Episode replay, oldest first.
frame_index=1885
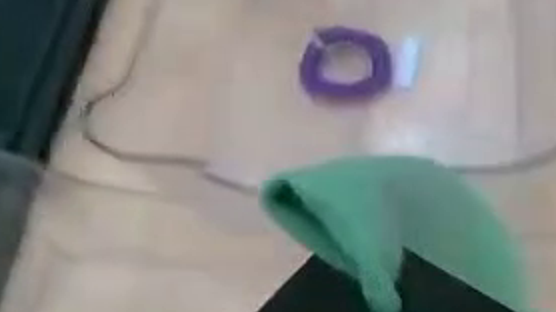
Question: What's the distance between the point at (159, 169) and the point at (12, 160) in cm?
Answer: 8.4 cm

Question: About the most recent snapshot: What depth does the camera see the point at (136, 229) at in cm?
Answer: 31.1 cm

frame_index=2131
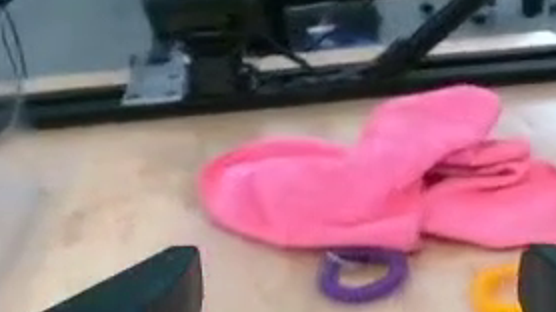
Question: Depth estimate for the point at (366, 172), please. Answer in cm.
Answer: 41.4 cm

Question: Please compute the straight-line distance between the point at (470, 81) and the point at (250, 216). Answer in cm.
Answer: 28.8 cm

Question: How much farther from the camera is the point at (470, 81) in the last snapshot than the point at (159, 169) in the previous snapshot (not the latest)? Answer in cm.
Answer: 27.6 cm

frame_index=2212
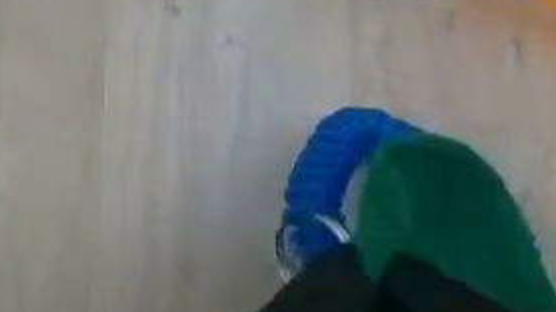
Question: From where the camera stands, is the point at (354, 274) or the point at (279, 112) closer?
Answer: The point at (354, 274)

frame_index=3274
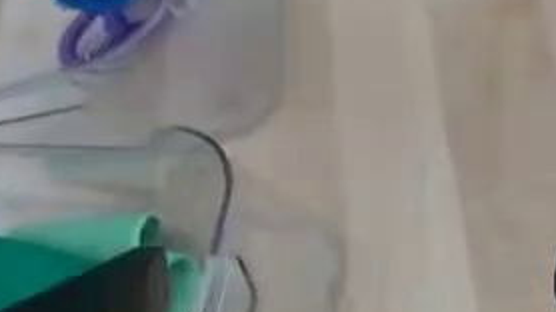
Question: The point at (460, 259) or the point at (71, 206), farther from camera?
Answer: The point at (71, 206)

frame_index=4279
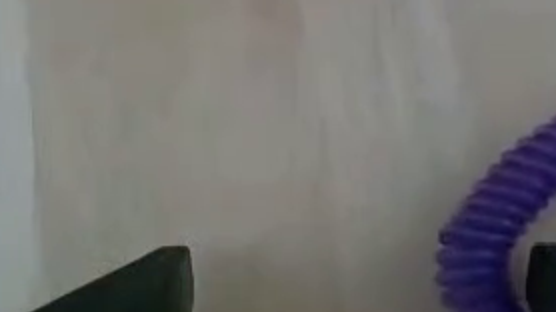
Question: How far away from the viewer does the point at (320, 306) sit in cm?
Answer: 11.5 cm

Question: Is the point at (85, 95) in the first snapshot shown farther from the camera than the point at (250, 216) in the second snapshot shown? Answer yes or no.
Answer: No

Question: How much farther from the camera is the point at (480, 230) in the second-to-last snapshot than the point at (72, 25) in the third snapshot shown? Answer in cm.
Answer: 12.9 cm

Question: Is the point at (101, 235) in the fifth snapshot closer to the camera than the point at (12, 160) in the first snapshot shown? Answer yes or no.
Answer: Yes

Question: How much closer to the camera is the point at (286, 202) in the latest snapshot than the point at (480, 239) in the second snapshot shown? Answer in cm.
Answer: 25.8 cm

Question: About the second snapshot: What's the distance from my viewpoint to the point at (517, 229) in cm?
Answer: 38.3 cm

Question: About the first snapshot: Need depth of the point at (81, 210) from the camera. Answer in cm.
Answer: 32.4 cm

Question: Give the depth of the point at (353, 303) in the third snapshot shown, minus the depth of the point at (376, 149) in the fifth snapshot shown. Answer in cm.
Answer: -3.9 cm

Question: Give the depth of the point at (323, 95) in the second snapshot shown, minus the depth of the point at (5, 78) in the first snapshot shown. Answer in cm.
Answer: 22.5 cm

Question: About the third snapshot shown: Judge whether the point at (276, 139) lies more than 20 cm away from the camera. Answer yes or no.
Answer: No

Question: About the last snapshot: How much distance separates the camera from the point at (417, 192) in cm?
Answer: 11.6 cm

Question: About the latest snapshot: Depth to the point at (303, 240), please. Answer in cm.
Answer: 11.7 cm

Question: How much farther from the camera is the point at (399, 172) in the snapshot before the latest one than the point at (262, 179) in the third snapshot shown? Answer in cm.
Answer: 16.0 cm

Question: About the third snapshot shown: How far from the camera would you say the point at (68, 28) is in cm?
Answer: 12.8 cm

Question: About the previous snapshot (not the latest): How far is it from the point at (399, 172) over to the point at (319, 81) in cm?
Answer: 6.7 cm

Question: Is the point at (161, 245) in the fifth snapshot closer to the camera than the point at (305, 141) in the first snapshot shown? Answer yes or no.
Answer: Yes

